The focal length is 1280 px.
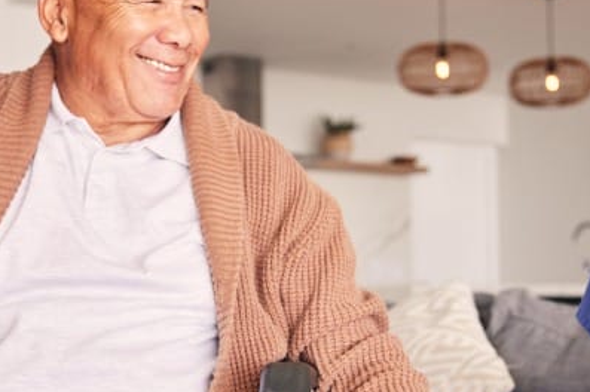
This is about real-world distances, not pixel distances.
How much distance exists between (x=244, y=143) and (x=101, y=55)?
0.73 feet

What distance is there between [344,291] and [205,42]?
1.30 feet

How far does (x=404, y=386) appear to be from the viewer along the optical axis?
5.23ft

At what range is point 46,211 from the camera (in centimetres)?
166

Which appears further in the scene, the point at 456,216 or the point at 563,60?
the point at 456,216

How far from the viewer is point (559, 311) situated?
2.64m

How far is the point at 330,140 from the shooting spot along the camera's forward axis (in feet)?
33.1

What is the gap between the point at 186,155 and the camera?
67.8 inches

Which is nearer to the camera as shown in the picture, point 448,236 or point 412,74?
point 412,74

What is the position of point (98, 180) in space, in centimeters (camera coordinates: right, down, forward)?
(-26, -2, 169)

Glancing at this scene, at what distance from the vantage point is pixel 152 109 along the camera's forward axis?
171 cm

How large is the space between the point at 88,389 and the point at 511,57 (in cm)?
847

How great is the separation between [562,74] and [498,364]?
5.37 metres

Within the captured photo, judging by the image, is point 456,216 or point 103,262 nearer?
point 103,262

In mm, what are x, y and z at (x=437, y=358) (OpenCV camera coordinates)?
(282, 321, 2513)

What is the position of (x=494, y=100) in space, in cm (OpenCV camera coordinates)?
(176, -85, 1140)

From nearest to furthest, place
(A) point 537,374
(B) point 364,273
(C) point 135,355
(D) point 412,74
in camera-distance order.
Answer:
(C) point 135,355 → (A) point 537,374 → (D) point 412,74 → (B) point 364,273

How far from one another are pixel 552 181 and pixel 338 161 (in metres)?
2.11

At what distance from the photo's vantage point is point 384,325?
1725 mm

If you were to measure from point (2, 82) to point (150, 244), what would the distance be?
332mm

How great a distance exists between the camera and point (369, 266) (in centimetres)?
1046

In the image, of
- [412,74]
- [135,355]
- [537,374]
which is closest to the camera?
[135,355]

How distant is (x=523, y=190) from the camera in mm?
11232
